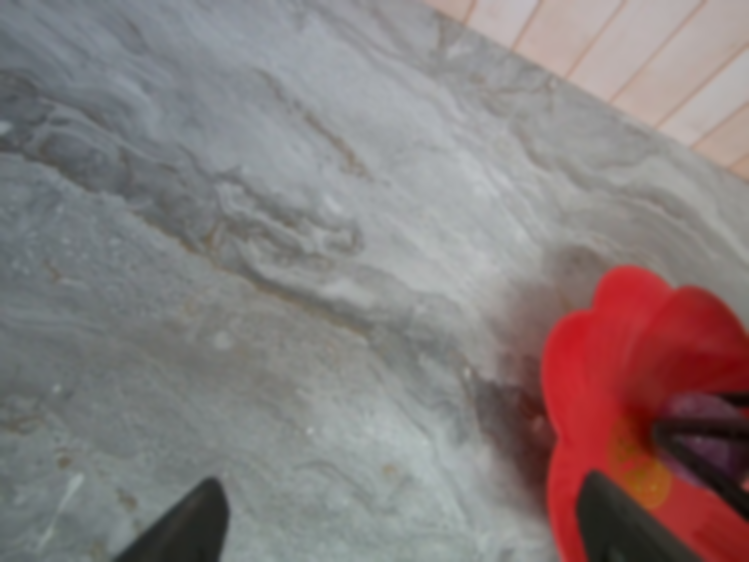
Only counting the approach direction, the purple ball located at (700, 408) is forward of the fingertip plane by 12.5 cm.
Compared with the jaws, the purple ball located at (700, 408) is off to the right.
